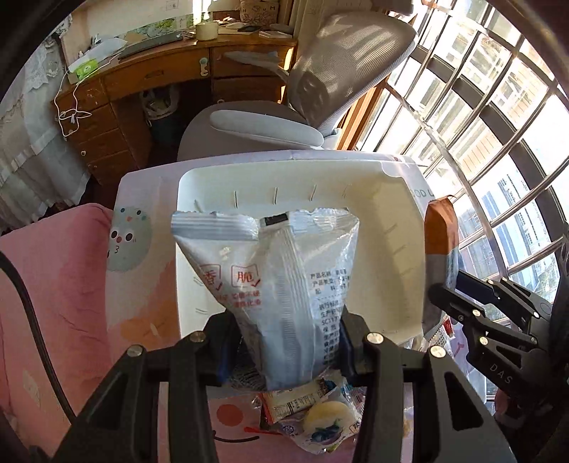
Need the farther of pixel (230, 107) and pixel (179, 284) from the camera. Pixel (230, 107).
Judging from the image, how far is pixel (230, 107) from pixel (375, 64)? Approximately 24 inches.
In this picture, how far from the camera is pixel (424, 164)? Approximately 21 inches.
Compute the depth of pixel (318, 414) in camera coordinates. Approximately 7 inches.
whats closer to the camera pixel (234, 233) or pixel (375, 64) Pixel (234, 233).
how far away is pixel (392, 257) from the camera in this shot Approximately 13 inches.
